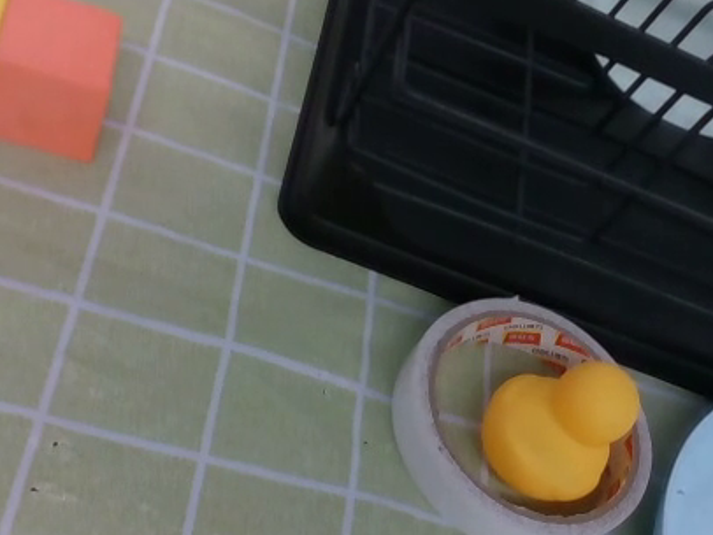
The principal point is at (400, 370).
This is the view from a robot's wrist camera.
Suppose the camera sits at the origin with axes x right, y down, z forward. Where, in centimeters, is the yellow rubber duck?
(4.9, 2.0, 35.4)
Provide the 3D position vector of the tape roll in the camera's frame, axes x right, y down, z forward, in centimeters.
(1.6, 3.4, 33.8)
